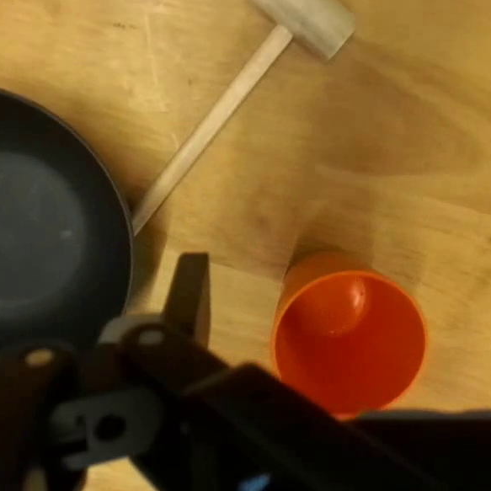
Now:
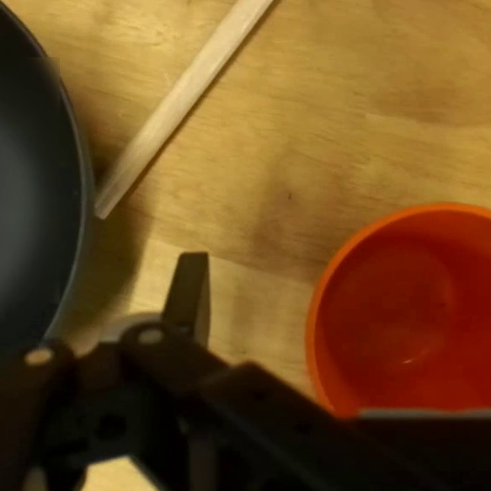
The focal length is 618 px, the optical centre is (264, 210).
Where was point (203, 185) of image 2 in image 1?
[201, 214]
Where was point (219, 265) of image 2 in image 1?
[213, 267]
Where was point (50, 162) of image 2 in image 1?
[96, 204]
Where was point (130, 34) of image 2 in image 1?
[146, 104]
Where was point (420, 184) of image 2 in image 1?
[351, 214]
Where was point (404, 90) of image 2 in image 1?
[343, 149]
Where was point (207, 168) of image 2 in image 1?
[204, 201]
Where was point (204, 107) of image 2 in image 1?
[201, 159]
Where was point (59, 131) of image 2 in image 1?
[106, 196]
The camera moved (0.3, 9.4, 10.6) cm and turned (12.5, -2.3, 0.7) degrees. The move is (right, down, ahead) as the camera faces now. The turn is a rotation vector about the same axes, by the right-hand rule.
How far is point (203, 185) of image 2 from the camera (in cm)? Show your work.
Same point in image 1: (201, 214)
Lens distortion: small
Without the rotation = (201, 214) rotated by (-12.5, 2.3, -0.7) degrees = (226, 352)
Shift in y = 352 - 185 = 167 px
Pixels from centre = 352 - 210 = 142 px
Depth = (focal length * move down - pixels from centre * move ahead) / shift = (618 * 9.4 - 142 * 10.6) / 167 = (5809.2 - 1505.2) / 167 = 4304 / 167 = 25.8 cm
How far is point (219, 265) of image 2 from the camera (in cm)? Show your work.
Same point in image 1: (213, 267)
Lens distortion: small
Without the rotation = (213, 267) rotated by (-12.5, 2.3, -0.7) degrees = (238, 408)
Shift in y = 408 - 265 = 143 px
Pixels from centre = 408 - 210 = 198 px
Depth = (focal length * move down - pixels from centre * move ahead) / shift = (618 * 9.4 - 198 * 10.6) / 143 = (5809.2 - 2098.8) / 143 = 3710.4 / 143 = 25.9 cm
